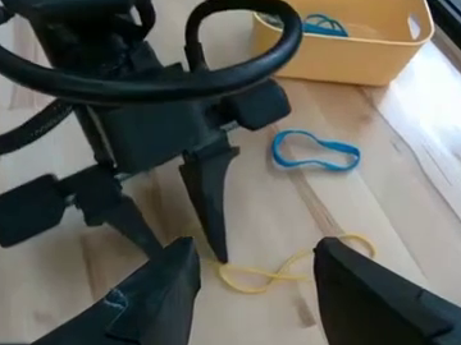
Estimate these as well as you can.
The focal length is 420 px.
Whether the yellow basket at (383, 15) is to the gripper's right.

Yes

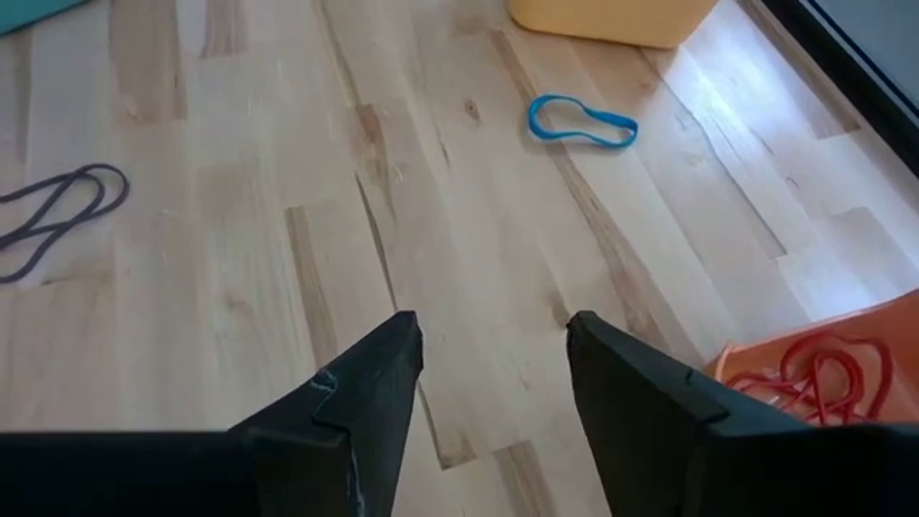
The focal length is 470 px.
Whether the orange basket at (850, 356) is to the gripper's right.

Yes

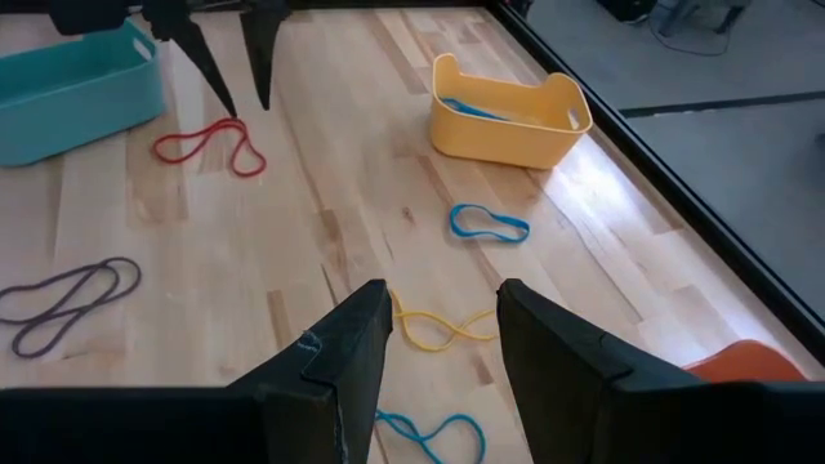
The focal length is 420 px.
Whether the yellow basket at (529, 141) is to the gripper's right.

Yes

